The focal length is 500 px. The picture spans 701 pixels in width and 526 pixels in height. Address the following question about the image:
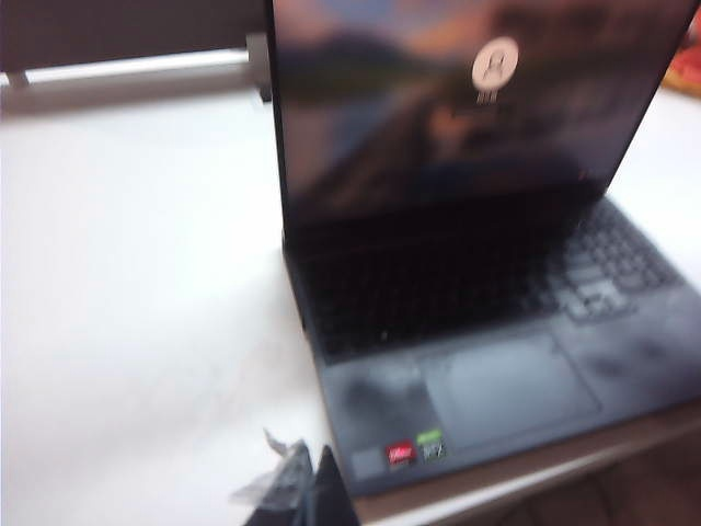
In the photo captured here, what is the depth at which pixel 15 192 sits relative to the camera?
54.6 centimetres

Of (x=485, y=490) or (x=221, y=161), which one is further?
(x=221, y=161)

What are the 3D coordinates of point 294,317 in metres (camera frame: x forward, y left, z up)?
(0.442, 0.059, -0.047)

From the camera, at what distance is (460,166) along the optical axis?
459 millimetres

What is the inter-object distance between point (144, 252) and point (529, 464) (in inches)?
15.38

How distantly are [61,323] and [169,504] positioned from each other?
7.61 inches

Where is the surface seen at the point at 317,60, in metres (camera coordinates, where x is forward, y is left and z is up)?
(0.351, 0.030, 0.143)

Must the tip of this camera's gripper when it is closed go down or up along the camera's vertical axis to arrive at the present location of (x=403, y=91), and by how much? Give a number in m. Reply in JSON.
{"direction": "up", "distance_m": 0.172}

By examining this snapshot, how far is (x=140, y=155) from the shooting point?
0.61 meters

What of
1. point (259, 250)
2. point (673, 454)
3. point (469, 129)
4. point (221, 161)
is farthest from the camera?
point (673, 454)

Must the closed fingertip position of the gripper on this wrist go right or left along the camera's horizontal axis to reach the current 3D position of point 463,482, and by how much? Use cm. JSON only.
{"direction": "right", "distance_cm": 8.1}

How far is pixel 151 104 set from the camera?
0.69m

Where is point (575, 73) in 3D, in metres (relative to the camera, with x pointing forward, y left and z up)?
(0.420, -0.181, 0.160)

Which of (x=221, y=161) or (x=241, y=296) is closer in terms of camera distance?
(x=241, y=296)

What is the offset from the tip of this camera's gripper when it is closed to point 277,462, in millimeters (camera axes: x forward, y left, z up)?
(255, 48, -101)

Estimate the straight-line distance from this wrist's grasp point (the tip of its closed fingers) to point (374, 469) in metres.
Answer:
0.26

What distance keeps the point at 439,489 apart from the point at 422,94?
11.51 inches

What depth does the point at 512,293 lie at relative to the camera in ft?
1.46

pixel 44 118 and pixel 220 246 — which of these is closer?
pixel 220 246

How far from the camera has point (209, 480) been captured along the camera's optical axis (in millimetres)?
339

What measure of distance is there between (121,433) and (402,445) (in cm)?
20.2

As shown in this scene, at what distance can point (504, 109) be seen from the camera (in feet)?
1.40

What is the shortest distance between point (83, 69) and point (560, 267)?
2.407 feet

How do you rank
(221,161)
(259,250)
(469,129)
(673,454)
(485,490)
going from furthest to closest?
(673,454)
(221,161)
(259,250)
(469,129)
(485,490)

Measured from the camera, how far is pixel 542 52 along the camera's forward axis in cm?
39.6

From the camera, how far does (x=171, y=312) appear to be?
43.9 cm

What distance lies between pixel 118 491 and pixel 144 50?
60.6 centimetres
